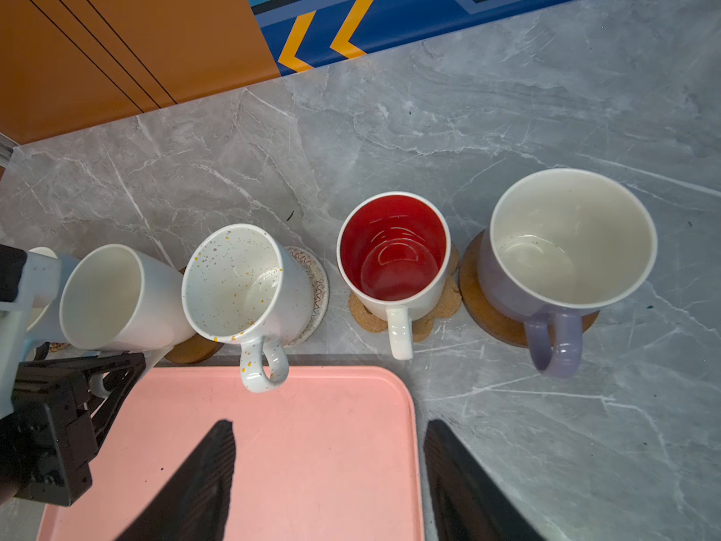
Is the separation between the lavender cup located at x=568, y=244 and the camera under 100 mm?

no

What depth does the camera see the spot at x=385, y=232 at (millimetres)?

About 286 mm.

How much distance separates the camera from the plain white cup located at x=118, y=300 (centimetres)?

Around 27.7 cm.

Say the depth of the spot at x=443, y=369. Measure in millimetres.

Its depth is about 279 mm.

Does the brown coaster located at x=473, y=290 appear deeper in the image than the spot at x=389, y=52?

no

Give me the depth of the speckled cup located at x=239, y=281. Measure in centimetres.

Somewhere near 30.3 cm.

